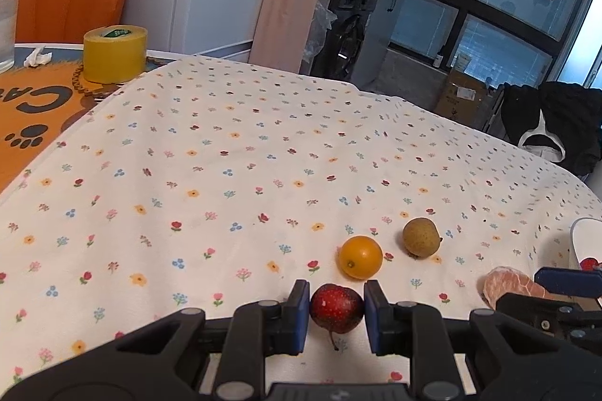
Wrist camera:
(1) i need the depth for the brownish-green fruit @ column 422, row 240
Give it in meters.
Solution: 0.230 m
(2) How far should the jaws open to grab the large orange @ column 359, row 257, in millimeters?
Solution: 25 mm
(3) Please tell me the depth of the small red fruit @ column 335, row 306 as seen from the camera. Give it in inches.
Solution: 5.2 in
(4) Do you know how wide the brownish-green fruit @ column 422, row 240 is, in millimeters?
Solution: 25 mm
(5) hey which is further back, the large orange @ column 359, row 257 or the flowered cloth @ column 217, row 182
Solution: the flowered cloth
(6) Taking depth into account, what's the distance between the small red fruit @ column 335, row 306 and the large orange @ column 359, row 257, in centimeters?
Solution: 6.8 cm
